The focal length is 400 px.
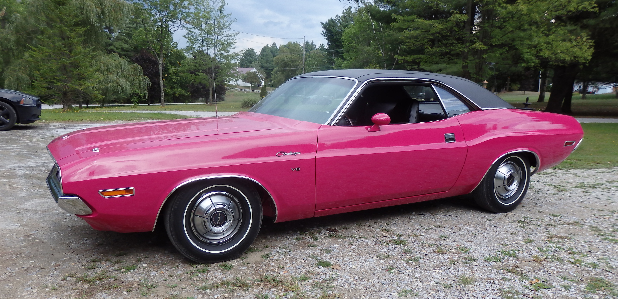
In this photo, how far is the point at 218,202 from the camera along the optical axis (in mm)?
2908

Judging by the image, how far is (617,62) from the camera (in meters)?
18.7

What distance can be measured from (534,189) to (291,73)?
67.7 m

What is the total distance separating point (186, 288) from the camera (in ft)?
8.45

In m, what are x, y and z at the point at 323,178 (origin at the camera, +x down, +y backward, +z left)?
(0.23, -3.21, -0.12)

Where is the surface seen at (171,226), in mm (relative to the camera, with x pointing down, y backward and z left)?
(539, -2783, 963)

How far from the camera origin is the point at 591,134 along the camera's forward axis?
12.8 meters

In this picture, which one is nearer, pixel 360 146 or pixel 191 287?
pixel 191 287

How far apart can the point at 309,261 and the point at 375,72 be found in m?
1.92

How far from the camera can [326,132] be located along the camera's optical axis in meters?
3.26

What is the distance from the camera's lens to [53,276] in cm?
267

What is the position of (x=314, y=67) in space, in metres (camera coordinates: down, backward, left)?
(-12.61, -61.28, -0.86)

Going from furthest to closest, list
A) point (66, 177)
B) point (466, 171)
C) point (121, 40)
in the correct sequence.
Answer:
point (121, 40) → point (466, 171) → point (66, 177)

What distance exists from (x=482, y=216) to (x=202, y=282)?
297cm

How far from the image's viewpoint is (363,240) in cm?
345

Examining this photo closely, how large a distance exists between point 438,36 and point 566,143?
51.2 feet

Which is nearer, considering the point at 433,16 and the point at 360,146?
the point at 360,146

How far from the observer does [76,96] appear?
19828 mm

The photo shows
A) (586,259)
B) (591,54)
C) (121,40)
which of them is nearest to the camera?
(586,259)

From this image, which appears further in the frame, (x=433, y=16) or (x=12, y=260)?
(x=433, y=16)

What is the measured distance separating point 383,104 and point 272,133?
1.44 metres

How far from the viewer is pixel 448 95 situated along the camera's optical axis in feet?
13.3

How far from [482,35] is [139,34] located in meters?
31.3
